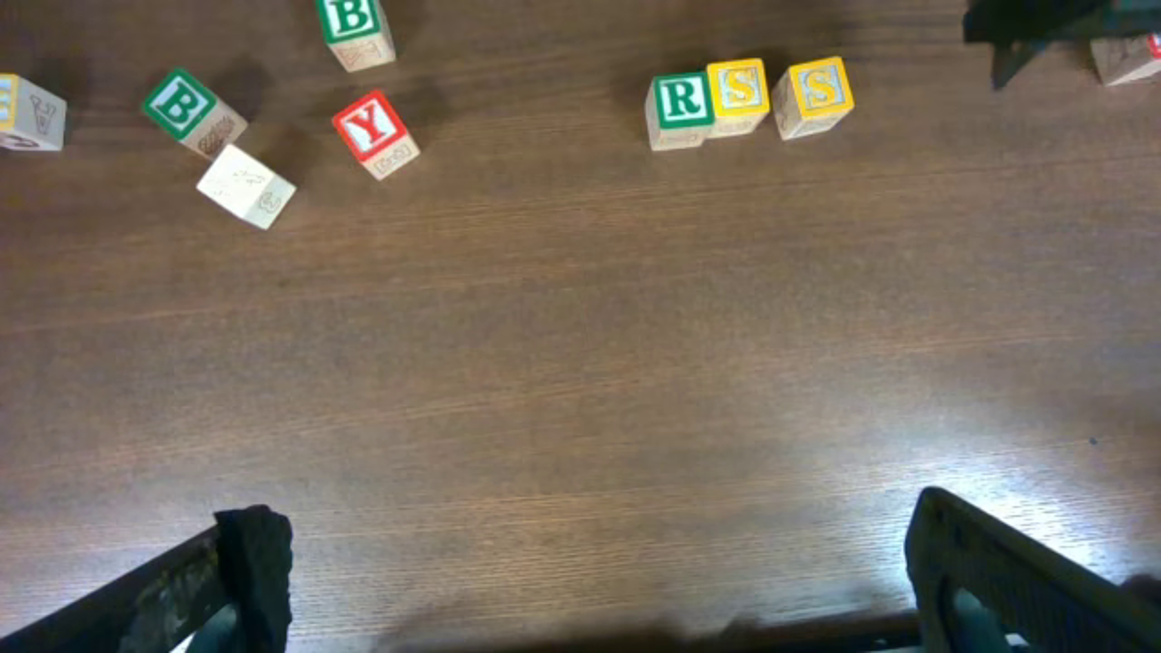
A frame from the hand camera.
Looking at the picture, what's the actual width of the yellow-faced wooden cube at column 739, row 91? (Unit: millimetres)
Probably around 29 mm.
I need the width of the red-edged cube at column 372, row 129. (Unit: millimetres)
29 mm, roughly.
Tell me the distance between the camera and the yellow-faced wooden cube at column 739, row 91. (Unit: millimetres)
That's 313 mm.
